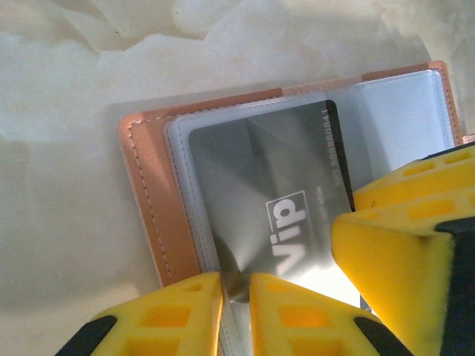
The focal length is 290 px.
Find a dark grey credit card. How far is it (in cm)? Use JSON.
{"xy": [269, 168], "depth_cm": 9.6}
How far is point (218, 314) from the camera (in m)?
0.087
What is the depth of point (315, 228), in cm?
10.3
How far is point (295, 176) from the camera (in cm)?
10.0
